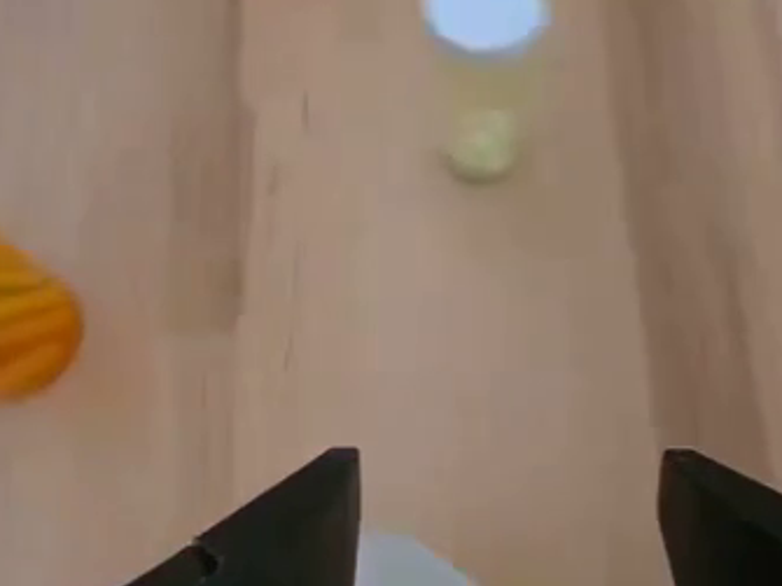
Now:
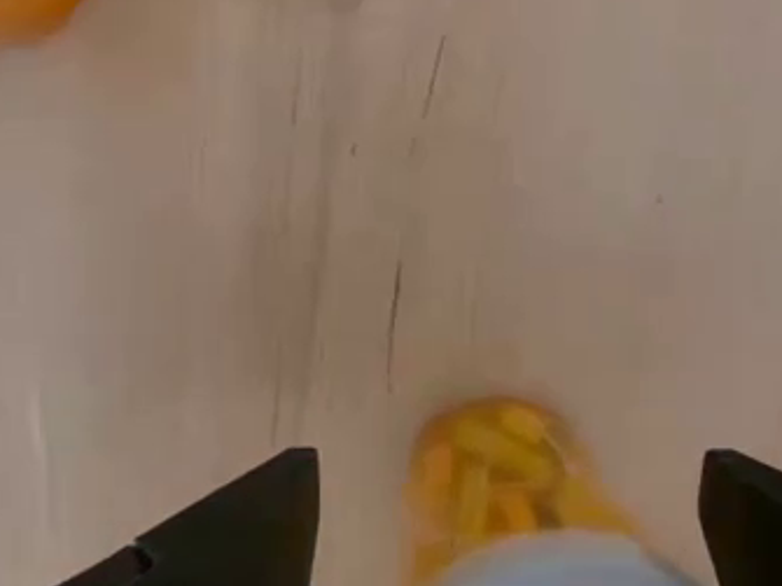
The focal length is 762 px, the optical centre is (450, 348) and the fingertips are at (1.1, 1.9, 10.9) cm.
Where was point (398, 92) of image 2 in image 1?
[265, 390]
